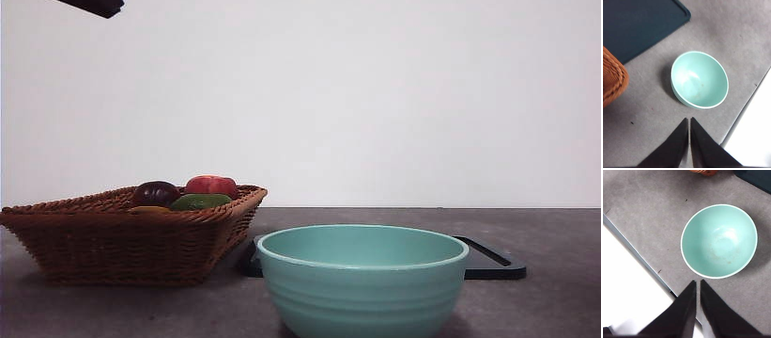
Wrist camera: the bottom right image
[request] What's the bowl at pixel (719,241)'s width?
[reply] 12.0 cm
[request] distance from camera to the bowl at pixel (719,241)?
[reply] 33.2 cm
